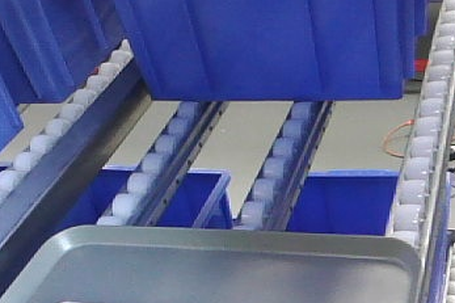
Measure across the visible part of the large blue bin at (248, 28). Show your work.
True span: about 31.1 cm
Edge pixels: (126, 28), (413, 28)
Span in the image = 413 - 126 = 287 px
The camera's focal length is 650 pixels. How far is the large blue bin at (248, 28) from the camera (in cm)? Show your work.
Distance from the camera = focal length * true span / span in the image = 650 * 31.1 / 287 = 70.4 cm
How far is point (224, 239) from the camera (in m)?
0.563
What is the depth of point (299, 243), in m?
0.541
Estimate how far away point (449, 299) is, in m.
1.090
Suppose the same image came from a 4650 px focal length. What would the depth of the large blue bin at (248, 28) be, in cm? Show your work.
Distance from the camera = focal length * true span / span in the image = 4650 * 31.1 / 287 = 503.9 cm
